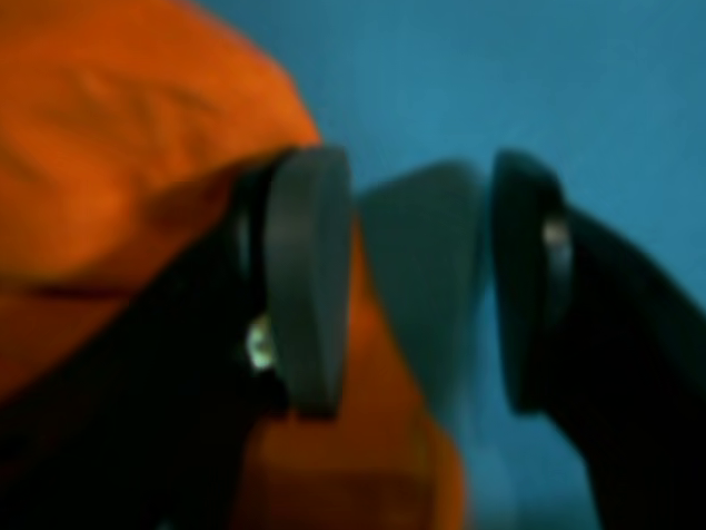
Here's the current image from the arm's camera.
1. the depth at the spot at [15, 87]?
4.4 inches
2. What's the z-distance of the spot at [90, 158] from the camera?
4.4 inches
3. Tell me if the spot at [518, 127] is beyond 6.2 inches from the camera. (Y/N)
N
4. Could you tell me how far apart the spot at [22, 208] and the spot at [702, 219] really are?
4.9 inches
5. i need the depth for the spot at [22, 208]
4.4 inches
